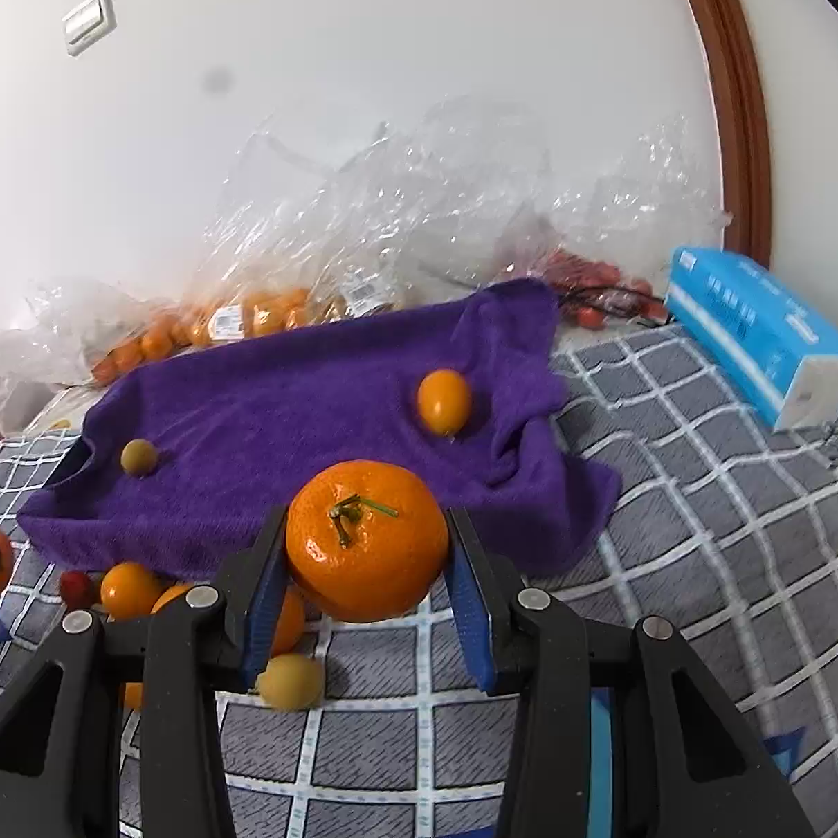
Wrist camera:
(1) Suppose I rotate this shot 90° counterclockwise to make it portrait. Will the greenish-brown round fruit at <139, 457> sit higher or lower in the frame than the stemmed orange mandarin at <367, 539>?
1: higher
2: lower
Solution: 2
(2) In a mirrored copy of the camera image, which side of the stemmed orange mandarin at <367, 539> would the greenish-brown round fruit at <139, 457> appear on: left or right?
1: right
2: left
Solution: 1
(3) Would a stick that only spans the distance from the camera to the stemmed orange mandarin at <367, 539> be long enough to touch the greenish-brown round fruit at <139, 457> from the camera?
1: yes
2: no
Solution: 2
